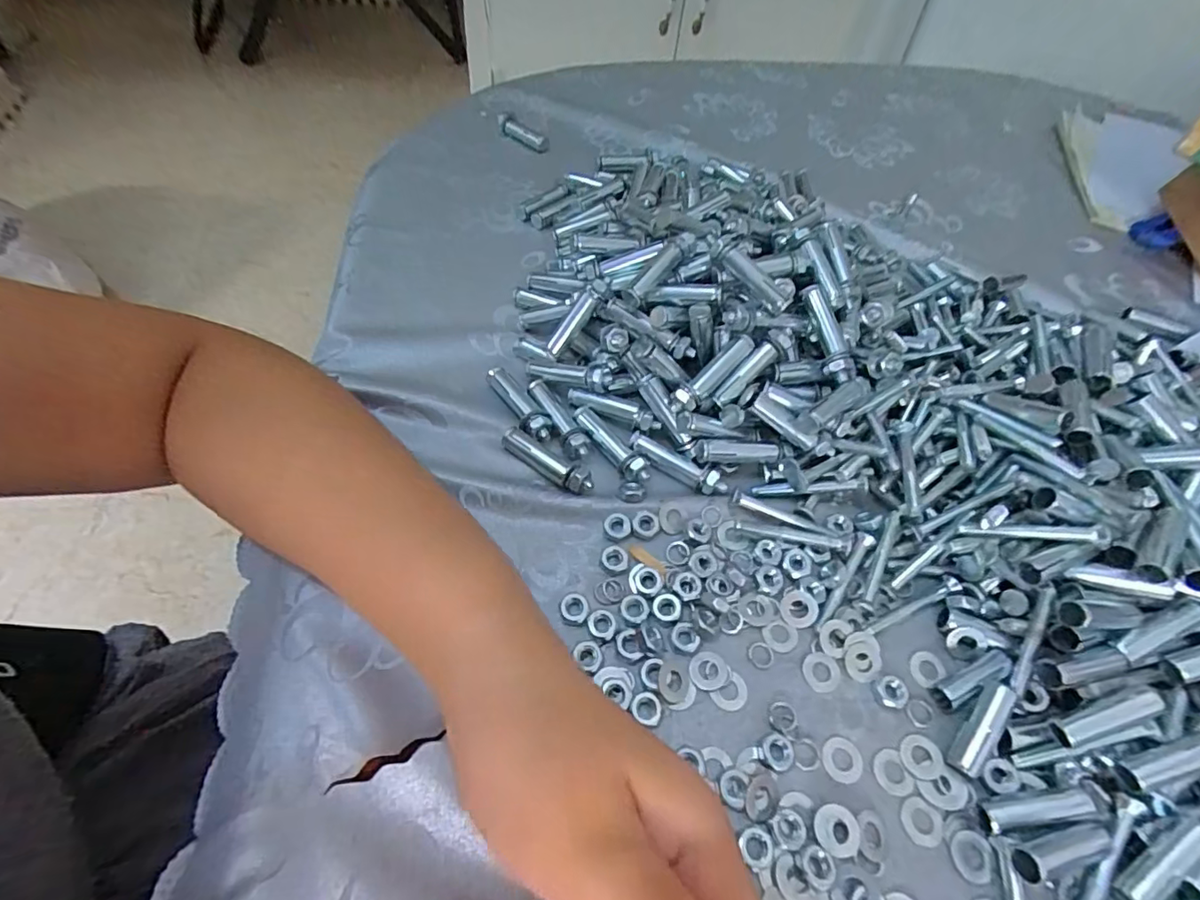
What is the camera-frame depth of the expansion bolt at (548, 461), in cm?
28.8
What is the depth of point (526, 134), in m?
0.474
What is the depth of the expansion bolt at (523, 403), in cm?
30.5
